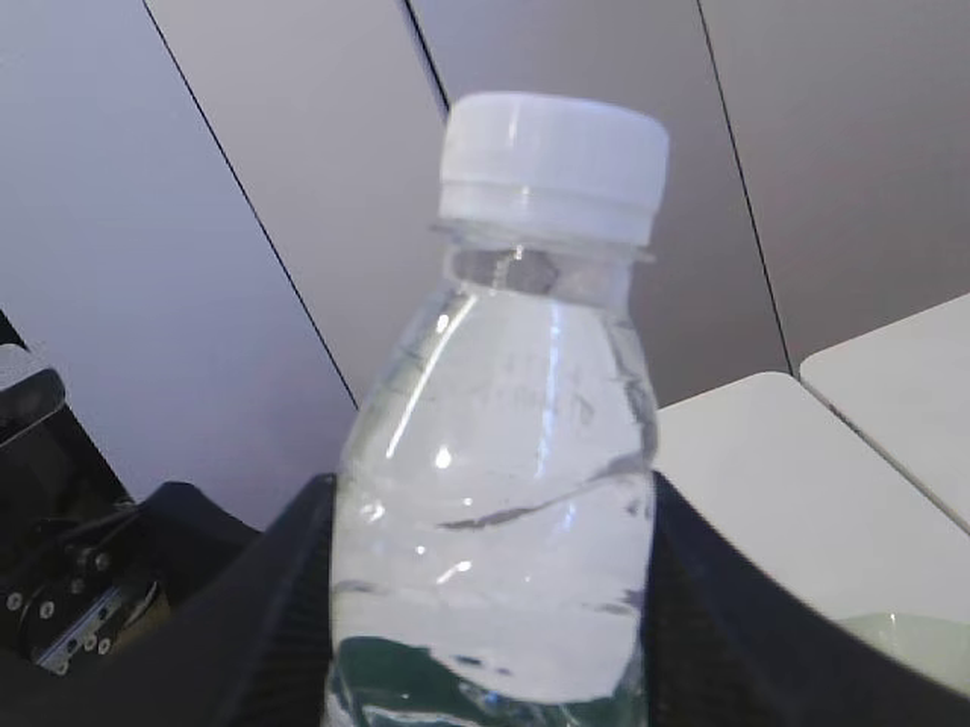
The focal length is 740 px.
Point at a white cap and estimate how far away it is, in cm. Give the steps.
Position in the image: (537, 165)
Edge pixels: (442, 152), (665, 180)
Size in pixels = sqrt((665 - 442)^2 + (180 - 152)^2) = 225 px
True size ≈ 3.2 cm
Depth = focal length * true size / size in pixels = 740 * 3.2 / 225 = 10.5 cm
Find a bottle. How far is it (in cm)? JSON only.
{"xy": [493, 529], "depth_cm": 9.4}
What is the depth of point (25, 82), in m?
1.149
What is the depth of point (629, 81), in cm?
120.2
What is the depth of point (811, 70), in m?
1.213
